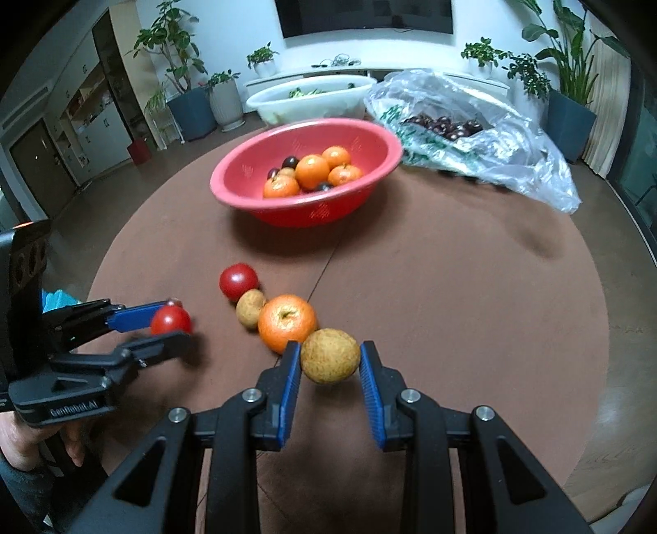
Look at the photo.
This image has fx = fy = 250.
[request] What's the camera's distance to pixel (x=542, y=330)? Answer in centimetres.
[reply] 14.3 cm
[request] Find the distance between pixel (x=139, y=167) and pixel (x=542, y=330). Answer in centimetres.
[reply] 330.8 cm
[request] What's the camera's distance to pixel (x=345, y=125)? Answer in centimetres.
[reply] 26.4 cm
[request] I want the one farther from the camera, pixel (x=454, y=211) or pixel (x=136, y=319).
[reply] Pixel (x=454, y=211)
